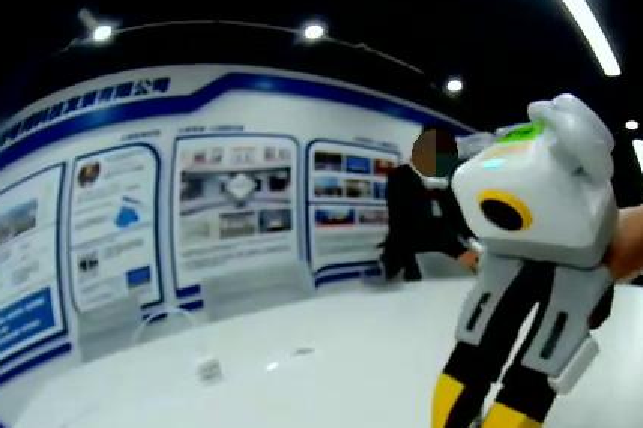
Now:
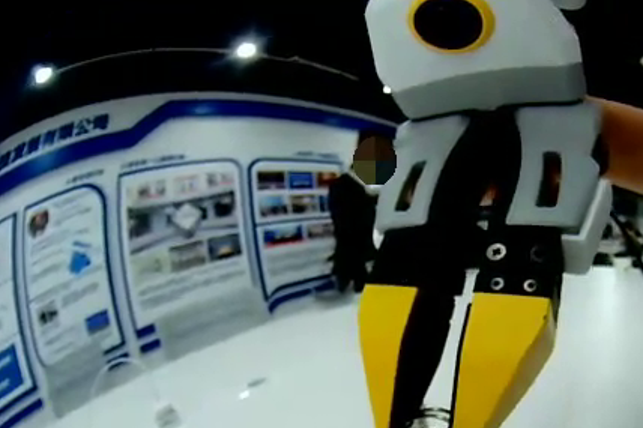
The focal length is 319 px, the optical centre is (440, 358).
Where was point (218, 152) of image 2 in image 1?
[278, 128]
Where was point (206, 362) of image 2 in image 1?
[249, 327]
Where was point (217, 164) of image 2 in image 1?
[276, 139]
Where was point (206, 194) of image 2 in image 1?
[262, 167]
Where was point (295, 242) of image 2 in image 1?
[346, 225]
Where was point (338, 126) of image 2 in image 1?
[400, 117]
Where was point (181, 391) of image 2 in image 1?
[223, 351]
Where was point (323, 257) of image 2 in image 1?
[373, 243]
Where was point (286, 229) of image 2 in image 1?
[338, 210]
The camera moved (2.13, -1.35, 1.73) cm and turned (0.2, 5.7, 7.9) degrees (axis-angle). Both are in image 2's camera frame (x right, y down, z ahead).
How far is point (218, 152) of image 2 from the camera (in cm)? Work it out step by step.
Same point in image 1: (278, 128)
Lens distortion: too large to triangulate
Depth by eye: about 147.7 cm
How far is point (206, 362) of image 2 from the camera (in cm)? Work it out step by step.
Same point in image 1: (249, 327)
Lens distortion: too large to triangulate
Depth by eye: about 63.1 cm
